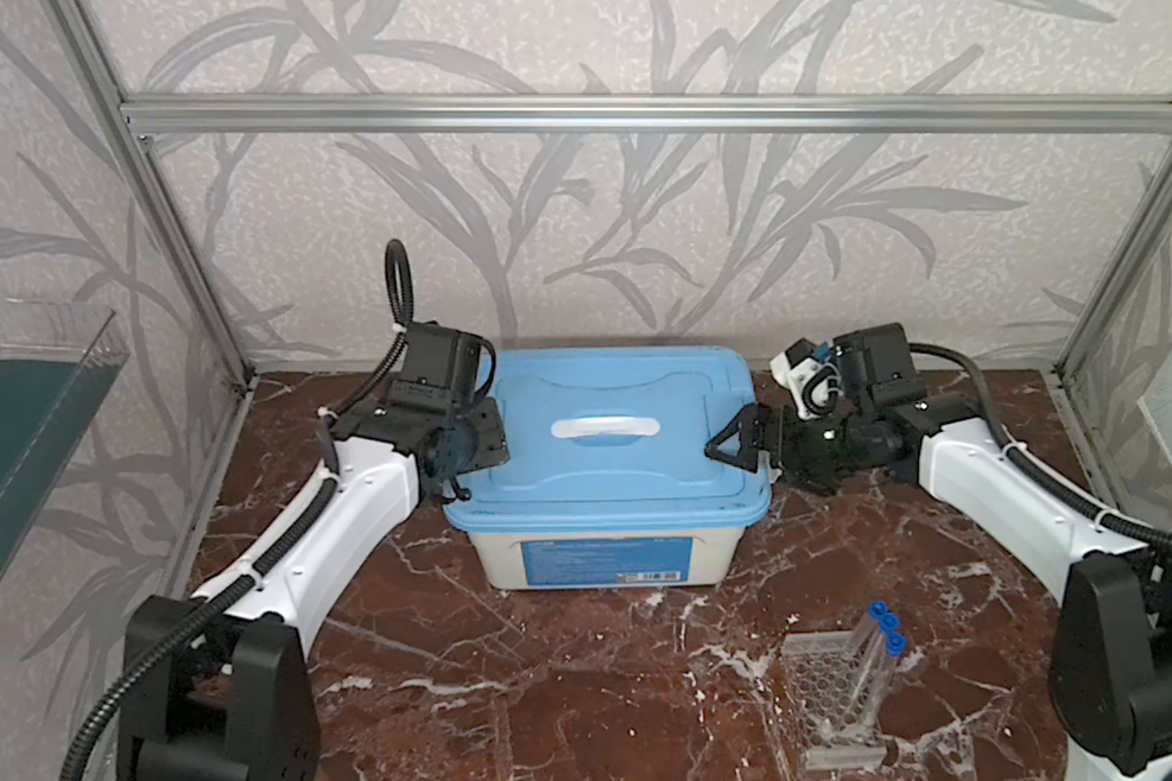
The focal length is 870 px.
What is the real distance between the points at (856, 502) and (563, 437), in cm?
40.4
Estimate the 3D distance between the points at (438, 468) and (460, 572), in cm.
39.1
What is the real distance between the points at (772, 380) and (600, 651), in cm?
34.9
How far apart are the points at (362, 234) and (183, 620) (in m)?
0.747
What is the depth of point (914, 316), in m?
1.234
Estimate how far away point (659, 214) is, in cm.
109.6
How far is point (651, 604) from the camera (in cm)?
100.0
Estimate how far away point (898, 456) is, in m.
0.713
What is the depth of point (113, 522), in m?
0.992
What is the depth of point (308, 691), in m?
0.497
